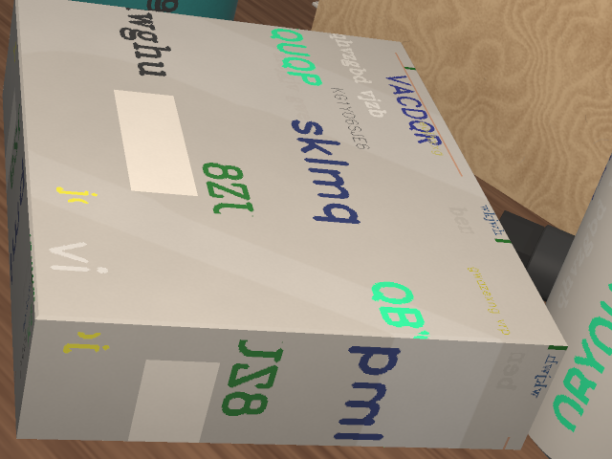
The picture puts the point at [256, 269] at a depth of 338 mm.
The direct distance between the point at [578, 45] and the box at [252, 243] works out to 160 mm.
The point at [469, 346] and the point at [457, 346] sit about 3 mm from each other.
From the viewpoint of this photo, the box at [252, 243] is 347 mm away.
The point at [457, 346] sits 336 mm from the camera.
